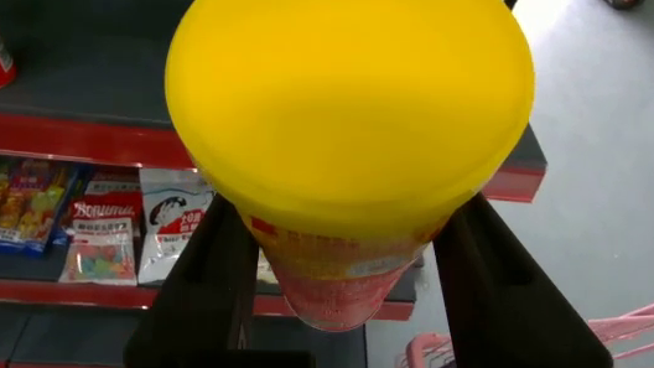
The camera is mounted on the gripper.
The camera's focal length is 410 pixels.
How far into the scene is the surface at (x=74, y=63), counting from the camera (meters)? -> Estimated at 0.433 m.
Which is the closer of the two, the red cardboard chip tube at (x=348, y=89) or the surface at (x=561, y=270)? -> The red cardboard chip tube at (x=348, y=89) is closest.
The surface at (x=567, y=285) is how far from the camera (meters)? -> About 1.499 m from the camera.
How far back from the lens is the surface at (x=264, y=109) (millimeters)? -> Around 68 mm.
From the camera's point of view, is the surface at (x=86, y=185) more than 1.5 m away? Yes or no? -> no
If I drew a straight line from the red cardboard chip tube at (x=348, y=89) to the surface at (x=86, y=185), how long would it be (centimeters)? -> Best guess: 86.9 cm.
